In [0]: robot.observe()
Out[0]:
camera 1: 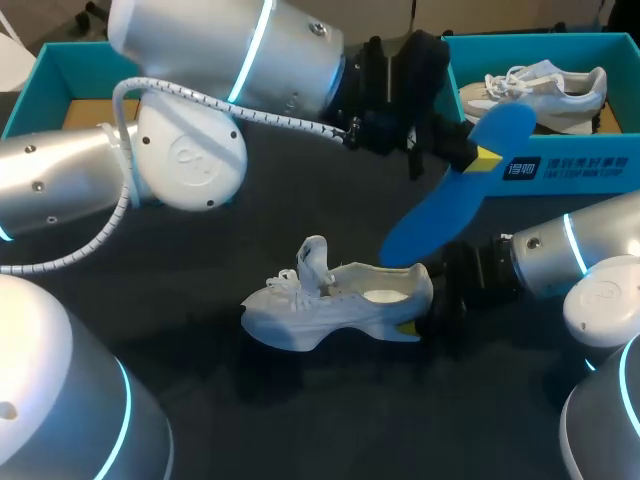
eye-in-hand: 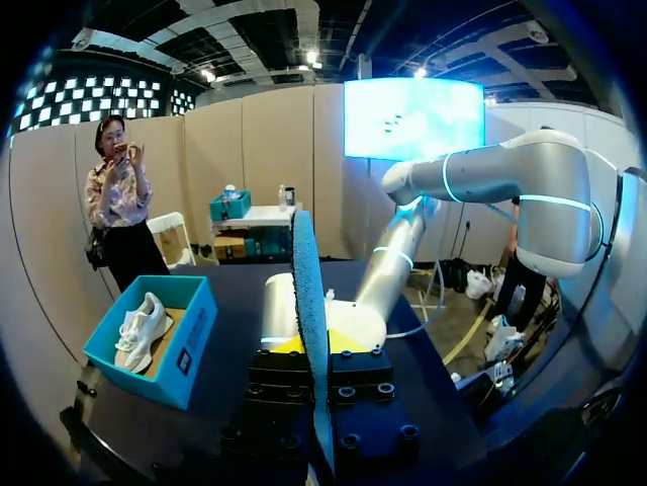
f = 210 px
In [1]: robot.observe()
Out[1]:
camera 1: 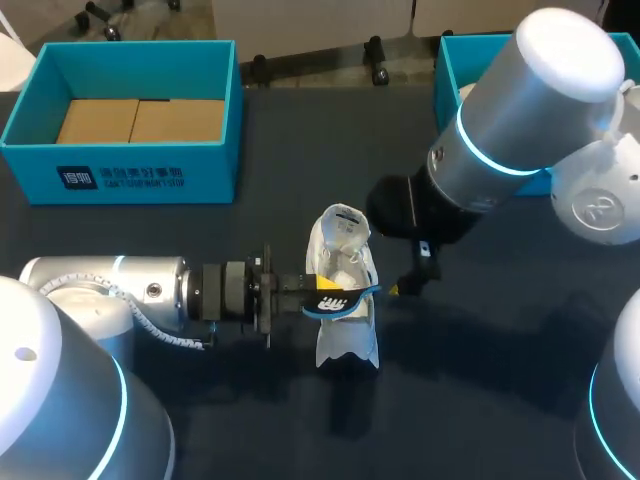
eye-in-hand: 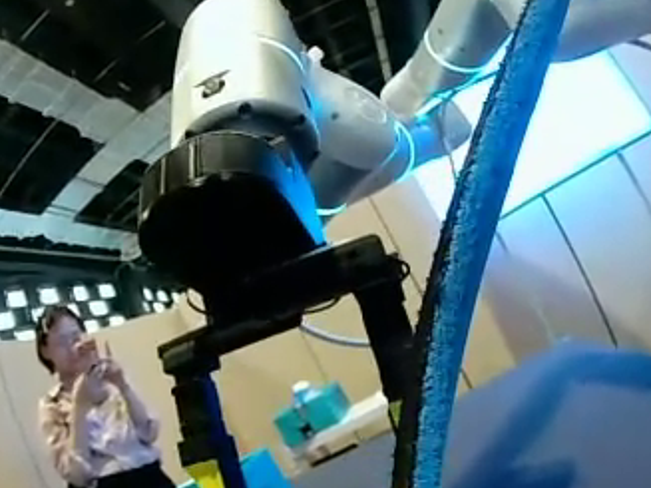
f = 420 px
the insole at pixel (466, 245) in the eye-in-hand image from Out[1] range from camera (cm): 6.9
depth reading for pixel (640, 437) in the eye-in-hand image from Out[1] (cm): 30.1
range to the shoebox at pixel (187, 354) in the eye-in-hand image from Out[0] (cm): 38.7
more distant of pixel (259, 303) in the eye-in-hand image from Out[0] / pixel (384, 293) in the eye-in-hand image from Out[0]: pixel (259, 303) in the eye-in-hand image from Out[0]
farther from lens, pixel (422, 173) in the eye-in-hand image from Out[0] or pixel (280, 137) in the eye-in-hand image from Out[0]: pixel (280, 137) in the eye-in-hand image from Out[0]
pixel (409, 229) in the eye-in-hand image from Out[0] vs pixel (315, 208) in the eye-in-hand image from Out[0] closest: pixel (409, 229) in the eye-in-hand image from Out[0]
